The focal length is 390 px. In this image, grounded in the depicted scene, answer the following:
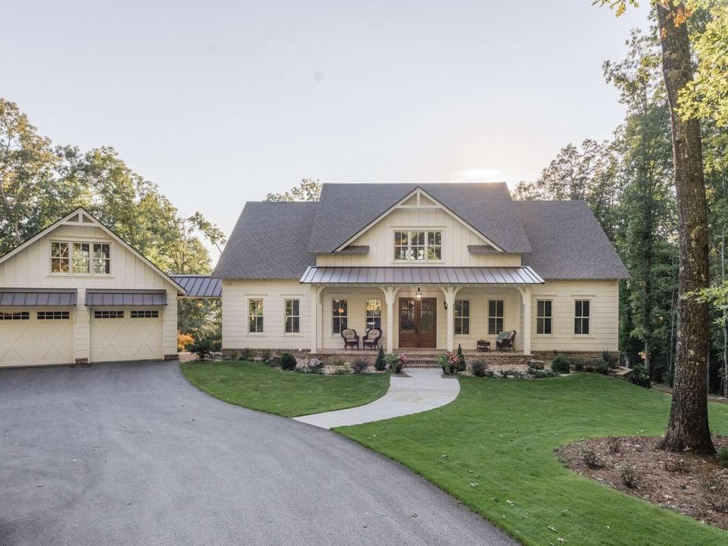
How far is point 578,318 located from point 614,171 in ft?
51.0

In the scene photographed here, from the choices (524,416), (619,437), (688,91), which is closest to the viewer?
(688,91)

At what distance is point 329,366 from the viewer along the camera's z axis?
1703 centimetres

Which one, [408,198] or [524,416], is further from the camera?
[408,198]

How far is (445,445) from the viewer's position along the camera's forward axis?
25.5ft

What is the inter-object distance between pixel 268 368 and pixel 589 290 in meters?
15.3

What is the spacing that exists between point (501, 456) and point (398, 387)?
6.35 meters

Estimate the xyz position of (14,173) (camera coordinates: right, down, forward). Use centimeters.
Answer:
(-2235, -638, 2377)

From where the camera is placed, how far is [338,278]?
17759 mm

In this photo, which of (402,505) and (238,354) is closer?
(402,505)

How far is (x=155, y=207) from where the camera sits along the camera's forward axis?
95.5 feet

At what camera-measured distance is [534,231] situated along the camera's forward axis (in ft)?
70.7

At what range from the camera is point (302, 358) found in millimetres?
18344

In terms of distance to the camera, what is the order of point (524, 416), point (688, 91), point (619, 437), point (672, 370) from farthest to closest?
1. point (672, 370)
2. point (524, 416)
3. point (619, 437)
4. point (688, 91)

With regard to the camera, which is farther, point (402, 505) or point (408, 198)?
point (408, 198)

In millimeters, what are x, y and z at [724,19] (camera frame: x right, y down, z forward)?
(5187, -3663, 5938)

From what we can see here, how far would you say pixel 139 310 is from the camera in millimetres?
17915

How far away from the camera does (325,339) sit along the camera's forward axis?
761 inches

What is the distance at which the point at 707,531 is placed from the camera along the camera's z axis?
4933mm

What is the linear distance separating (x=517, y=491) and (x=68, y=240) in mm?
19816

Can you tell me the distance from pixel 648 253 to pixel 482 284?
1095 centimetres

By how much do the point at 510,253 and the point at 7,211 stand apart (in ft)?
100.0

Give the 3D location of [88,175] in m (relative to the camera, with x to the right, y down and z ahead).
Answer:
(-19.52, -6.92, 26.63)
